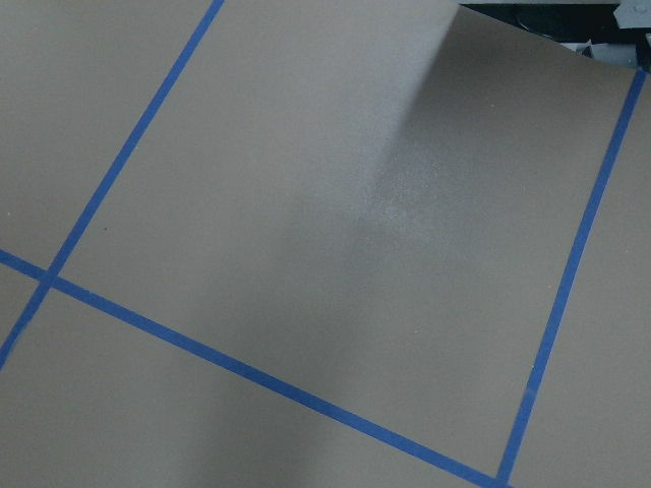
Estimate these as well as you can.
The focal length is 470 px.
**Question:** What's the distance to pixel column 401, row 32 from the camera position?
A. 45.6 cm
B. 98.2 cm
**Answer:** A. 45.6 cm

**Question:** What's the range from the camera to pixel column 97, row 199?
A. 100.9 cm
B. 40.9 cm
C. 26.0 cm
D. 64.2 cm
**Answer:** B. 40.9 cm

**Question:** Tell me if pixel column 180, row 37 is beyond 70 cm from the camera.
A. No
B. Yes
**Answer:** A. No

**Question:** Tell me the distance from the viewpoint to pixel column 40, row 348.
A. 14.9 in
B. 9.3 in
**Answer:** A. 14.9 in

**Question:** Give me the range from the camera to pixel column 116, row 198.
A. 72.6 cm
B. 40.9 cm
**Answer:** B. 40.9 cm

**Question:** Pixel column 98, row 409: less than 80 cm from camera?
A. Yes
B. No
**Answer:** A. Yes

